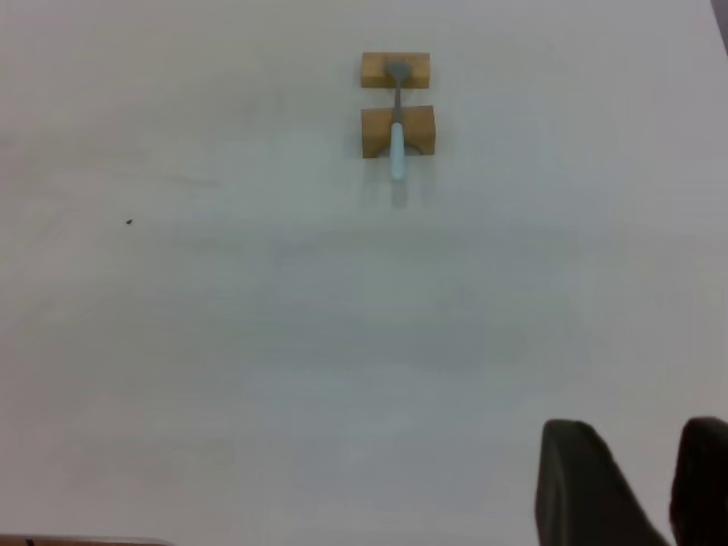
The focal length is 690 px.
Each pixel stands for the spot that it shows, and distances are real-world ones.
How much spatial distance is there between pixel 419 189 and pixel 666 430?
0.843 ft

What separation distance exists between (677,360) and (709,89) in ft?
0.884

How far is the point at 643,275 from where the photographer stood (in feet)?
1.731

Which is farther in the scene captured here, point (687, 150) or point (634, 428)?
point (687, 150)

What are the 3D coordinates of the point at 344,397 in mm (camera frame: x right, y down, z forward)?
(-10, 84, 487)

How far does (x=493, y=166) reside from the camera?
582mm

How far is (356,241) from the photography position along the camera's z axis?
21.61 inches

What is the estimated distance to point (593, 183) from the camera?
1.870 ft

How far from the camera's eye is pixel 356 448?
0.469 meters

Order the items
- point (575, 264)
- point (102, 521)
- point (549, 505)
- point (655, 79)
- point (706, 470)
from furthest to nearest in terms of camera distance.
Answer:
1. point (655, 79)
2. point (575, 264)
3. point (102, 521)
4. point (706, 470)
5. point (549, 505)

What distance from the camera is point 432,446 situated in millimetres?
468

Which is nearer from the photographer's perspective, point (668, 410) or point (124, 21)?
point (668, 410)

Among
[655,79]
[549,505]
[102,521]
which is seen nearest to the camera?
[549,505]

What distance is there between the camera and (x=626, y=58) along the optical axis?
63.6cm

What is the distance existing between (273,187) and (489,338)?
0.218 m

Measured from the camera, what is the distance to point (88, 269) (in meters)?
0.543

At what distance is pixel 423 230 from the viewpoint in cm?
55.3

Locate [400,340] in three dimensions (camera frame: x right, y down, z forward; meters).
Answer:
(0.031, 0.045, 0.507)

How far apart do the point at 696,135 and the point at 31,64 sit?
600mm

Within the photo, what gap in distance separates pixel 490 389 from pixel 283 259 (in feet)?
0.611

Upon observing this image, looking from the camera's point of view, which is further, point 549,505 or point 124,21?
point 124,21

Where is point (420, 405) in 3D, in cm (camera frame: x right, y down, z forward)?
(4.3, 8.8, 48.3)
